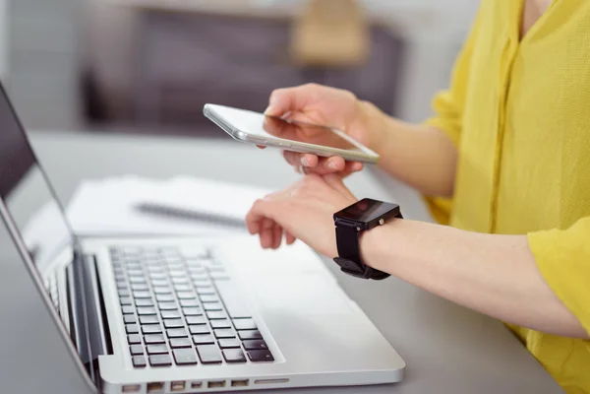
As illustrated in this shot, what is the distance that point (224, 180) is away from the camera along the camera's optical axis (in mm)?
1199

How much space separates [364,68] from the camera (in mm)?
4062

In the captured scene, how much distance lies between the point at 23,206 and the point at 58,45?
10.8 feet

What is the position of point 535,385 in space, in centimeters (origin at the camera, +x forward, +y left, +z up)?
(62, -20, -15)

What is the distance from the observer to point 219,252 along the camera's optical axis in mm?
839

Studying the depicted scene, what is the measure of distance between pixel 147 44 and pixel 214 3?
40 cm

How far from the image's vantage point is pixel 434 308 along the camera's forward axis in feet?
2.47

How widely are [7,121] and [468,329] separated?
0.50 m

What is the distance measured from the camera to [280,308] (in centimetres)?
69

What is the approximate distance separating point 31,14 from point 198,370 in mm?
3587

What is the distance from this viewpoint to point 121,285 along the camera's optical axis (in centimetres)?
72

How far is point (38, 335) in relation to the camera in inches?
25.0

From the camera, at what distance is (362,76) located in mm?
4094

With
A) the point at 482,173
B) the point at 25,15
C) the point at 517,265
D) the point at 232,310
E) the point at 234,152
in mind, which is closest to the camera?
the point at 517,265

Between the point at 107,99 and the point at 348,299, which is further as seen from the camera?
the point at 107,99

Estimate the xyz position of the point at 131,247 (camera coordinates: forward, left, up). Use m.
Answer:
(0.84, 0.18, -0.06)

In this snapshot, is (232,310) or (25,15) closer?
(232,310)

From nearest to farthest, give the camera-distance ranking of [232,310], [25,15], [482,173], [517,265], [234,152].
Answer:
[517,265] → [232,310] → [482,173] → [234,152] → [25,15]

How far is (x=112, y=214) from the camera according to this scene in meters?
0.98

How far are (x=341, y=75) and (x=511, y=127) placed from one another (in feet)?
10.9

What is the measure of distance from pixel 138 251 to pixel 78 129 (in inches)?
126

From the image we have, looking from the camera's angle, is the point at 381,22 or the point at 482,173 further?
the point at 381,22

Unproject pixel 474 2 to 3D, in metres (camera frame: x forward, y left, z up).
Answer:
(4.40, -1.05, 1.13)
